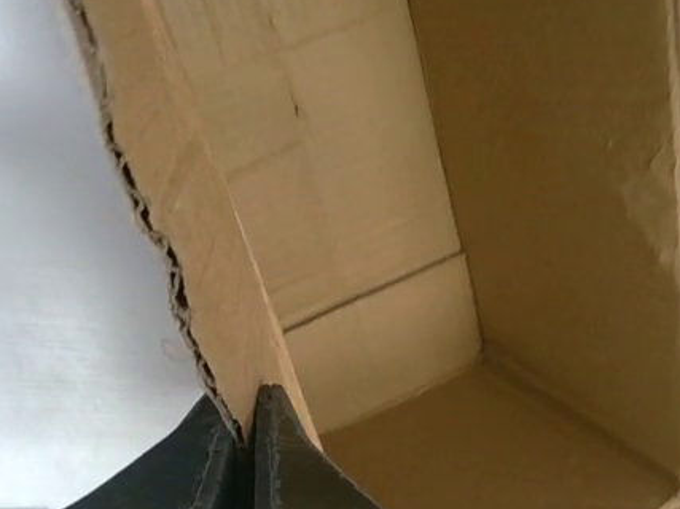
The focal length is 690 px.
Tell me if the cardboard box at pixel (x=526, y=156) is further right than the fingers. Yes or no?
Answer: yes
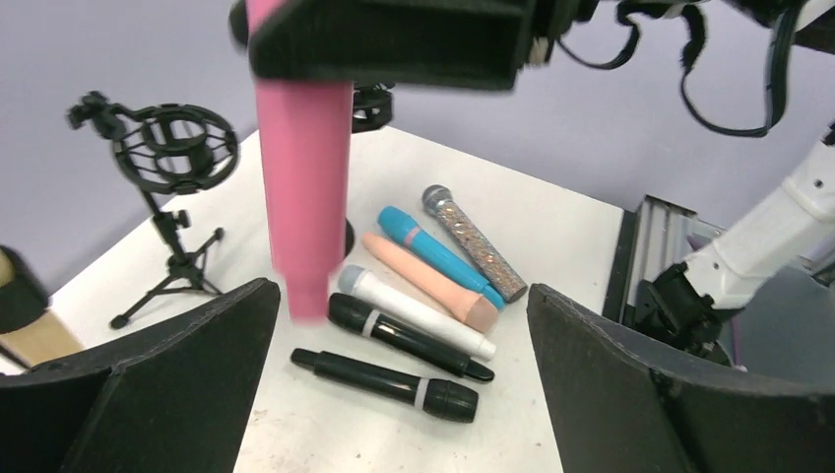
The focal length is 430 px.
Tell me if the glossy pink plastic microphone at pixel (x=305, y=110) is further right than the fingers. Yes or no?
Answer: no
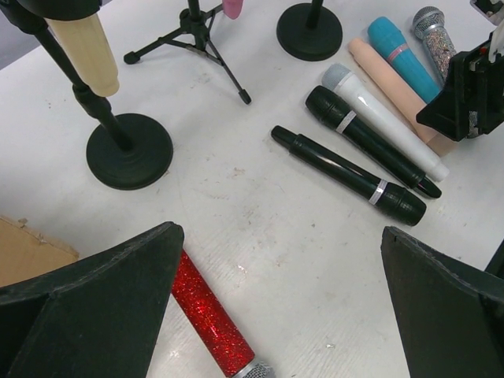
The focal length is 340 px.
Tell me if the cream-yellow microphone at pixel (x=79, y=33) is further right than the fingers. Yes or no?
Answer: no
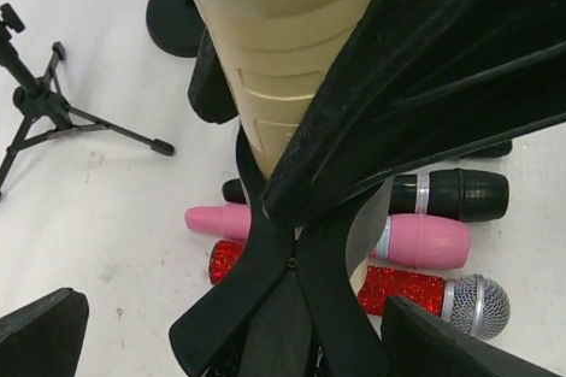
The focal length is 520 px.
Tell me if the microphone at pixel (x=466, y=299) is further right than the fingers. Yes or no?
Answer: yes
